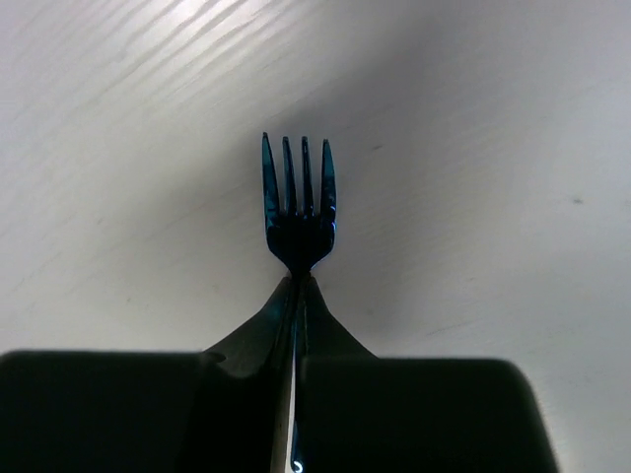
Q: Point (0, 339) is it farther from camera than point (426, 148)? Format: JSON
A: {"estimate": true}
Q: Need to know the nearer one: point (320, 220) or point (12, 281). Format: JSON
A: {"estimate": "point (320, 220)"}
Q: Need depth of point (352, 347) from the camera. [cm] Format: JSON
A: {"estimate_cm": 8.2}
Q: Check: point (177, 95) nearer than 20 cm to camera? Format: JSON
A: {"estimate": true}
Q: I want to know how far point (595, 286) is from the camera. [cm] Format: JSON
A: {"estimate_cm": 14.3}
